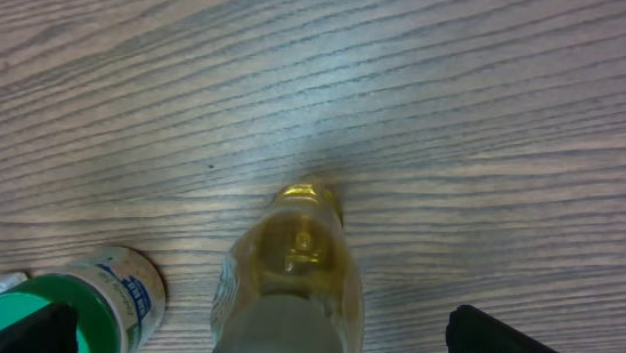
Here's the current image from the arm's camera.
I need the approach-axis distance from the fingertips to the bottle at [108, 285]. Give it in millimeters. 82 mm from the fingertips.
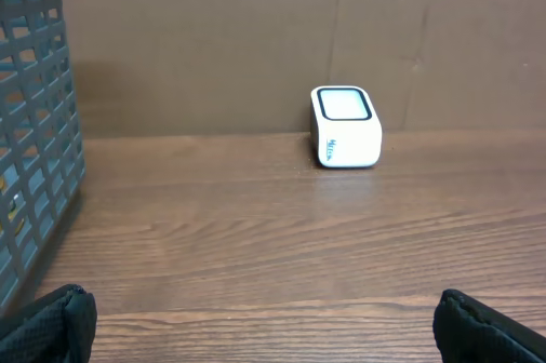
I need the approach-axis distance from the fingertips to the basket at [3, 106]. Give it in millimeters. 168 mm from the fingertips.
